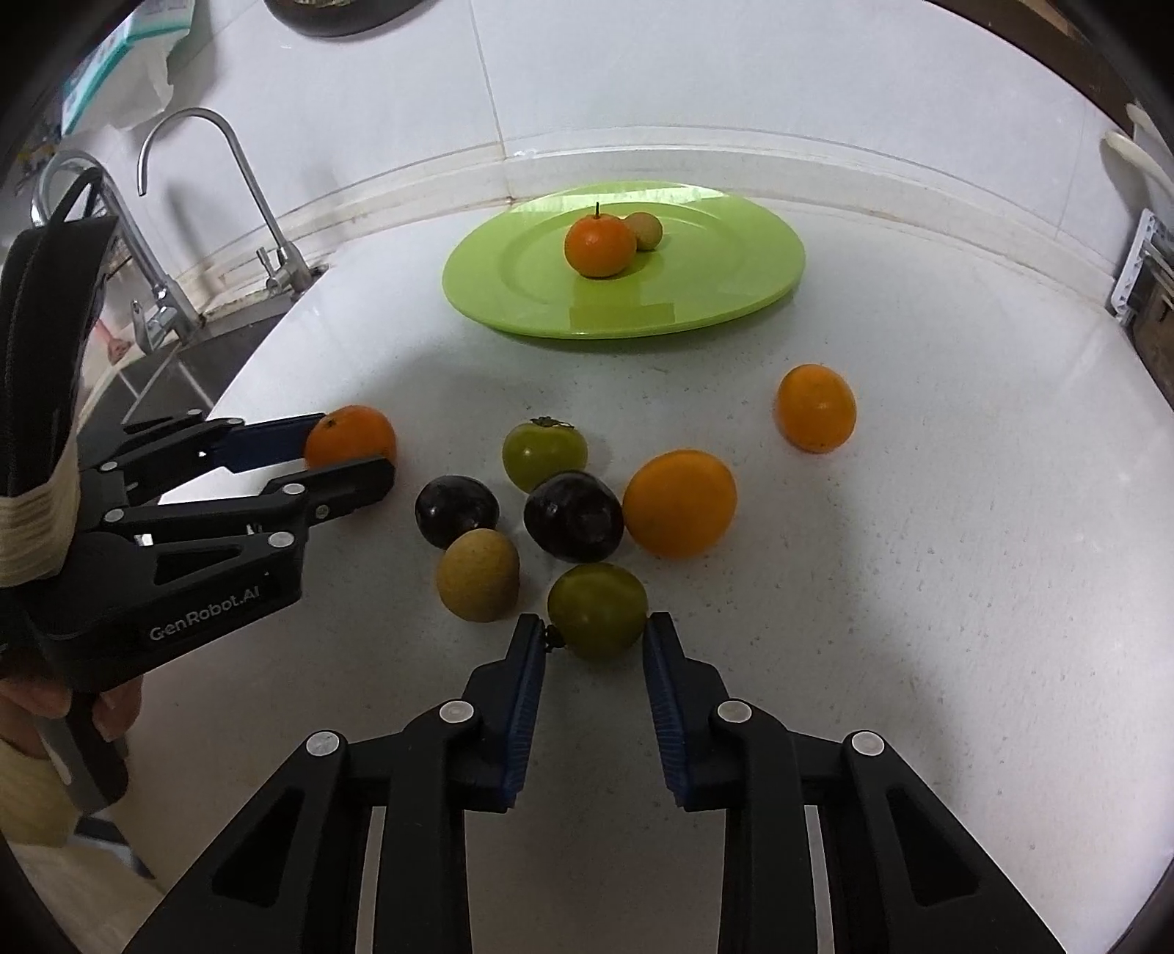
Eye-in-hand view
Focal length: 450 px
### Suppose I flip the picture like a mirror. Where does the orange at pixel column 682, row 498 land relative to the dark green tomato at pixel column 454, row 505: left or right?
left

### If the arm must approach the dark green tomato at pixel column 454, row 505 from the side without crossing over the orange at pixel column 682, row 498 in the image, should it come from the right or left?
left

